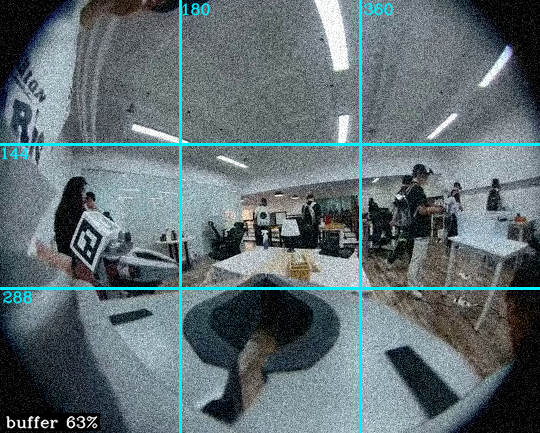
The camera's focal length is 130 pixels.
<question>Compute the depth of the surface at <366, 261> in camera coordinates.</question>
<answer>2.29 meters</answer>
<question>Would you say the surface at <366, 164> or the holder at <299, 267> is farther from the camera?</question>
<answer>the surface at <366, 164></answer>
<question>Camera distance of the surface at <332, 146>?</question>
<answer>3.74 meters</answer>
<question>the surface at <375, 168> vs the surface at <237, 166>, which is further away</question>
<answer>the surface at <237, 166></answer>
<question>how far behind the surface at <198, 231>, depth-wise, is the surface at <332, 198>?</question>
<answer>1.94 meters</answer>
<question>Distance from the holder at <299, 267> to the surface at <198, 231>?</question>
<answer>3.85 meters</answer>
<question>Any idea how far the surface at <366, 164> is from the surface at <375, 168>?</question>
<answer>0.33 meters</answer>
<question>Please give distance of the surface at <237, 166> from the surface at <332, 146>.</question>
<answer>4.01 meters</answer>
